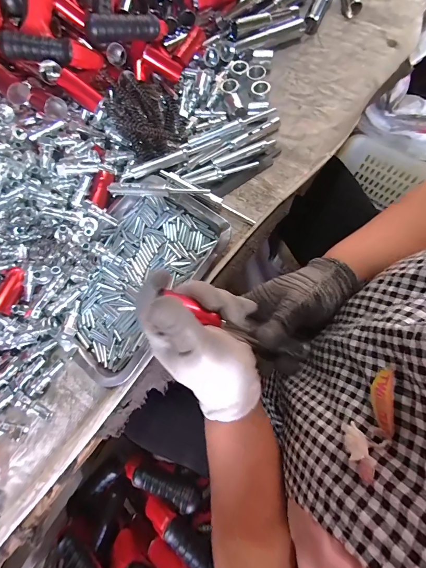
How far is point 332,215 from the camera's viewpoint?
2.106 feet

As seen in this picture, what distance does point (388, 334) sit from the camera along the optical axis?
0.712 ft

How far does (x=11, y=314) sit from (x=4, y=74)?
1.041 ft

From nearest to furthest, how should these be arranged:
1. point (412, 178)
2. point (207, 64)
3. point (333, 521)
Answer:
1. point (333, 521)
2. point (207, 64)
3. point (412, 178)

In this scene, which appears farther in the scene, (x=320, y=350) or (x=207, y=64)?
(x=207, y=64)

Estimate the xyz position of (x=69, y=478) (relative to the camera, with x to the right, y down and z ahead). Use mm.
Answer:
(-171, 225, 365)

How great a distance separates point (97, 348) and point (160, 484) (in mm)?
263

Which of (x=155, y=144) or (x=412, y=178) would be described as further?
(x=412, y=178)

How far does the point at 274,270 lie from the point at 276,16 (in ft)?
2.286

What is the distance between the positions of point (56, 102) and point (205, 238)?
10.75 inches

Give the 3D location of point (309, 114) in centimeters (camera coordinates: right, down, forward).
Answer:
(15.4, -27.3, 44.8)

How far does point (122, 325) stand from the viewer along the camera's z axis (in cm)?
39.0

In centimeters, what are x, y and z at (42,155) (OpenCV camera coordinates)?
(-23.1, -17.5, 36.3)

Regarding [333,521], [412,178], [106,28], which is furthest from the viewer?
[412,178]

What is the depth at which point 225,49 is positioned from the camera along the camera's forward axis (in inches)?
18.87

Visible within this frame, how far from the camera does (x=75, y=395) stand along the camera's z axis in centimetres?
38.4

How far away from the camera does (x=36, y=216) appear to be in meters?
0.377

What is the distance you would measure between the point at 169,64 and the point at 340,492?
1.749ft

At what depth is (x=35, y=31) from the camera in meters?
0.380

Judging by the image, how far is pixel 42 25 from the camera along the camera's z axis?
0.379 m

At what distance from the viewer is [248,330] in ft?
0.960

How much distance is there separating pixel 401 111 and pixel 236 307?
603 millimetres

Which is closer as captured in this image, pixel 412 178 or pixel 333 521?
pixel 333 521
